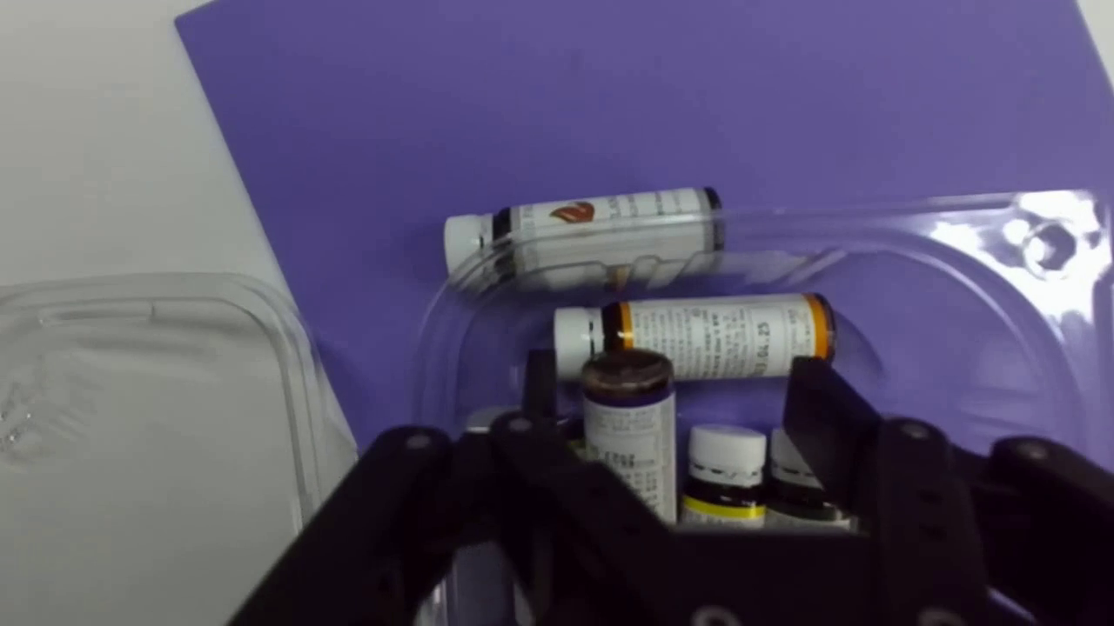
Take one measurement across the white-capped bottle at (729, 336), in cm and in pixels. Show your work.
Physical size ≈ 7.7 cm
Opposite edges: (554, 345), (834, 332)
Size in the image = √((834 - 554)² + (345 - 332)²) = 280 px
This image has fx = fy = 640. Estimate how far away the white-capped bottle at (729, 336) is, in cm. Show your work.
Distance = focal length · physical size / size in the image = 640 · 7.7 / 280 = 17.6 cm
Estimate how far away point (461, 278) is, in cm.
18.1
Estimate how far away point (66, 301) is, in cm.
20.3
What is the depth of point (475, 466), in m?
0.12
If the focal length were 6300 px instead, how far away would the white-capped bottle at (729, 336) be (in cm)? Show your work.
Distance = focal length · physical size / size in the image = 6300 · 7.7 / 280 = 173.2 cm
